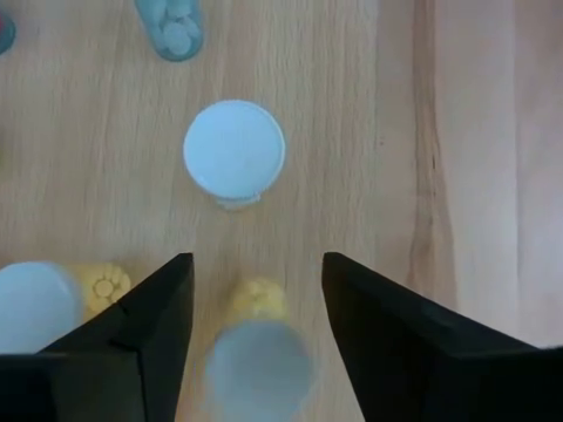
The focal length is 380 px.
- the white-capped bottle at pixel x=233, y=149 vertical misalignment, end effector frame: 0.036 metres up
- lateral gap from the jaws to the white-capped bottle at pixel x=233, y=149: 0.010 metres left
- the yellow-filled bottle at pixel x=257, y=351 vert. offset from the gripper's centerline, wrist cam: 0.009 metres down
